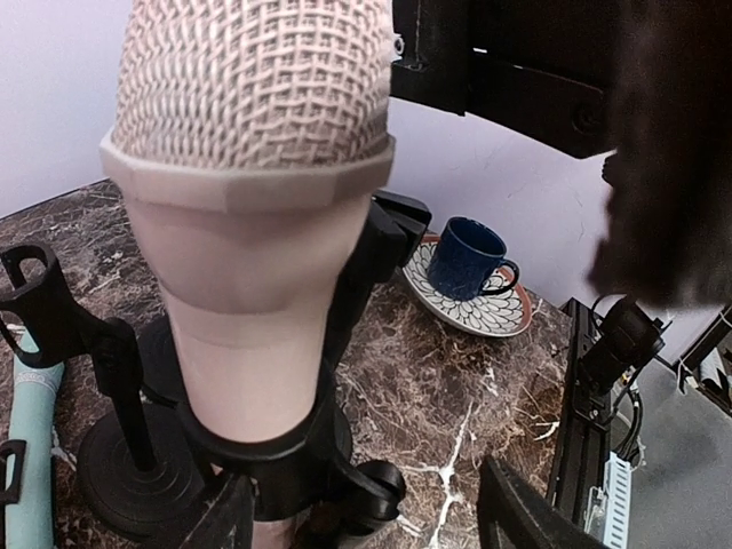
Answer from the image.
What is the vector from the point where the gripper's fingertips close together to the glossy navy cup? Camera axes: x right, y down, z forward. Unit: mm.
[139, -79, 385]

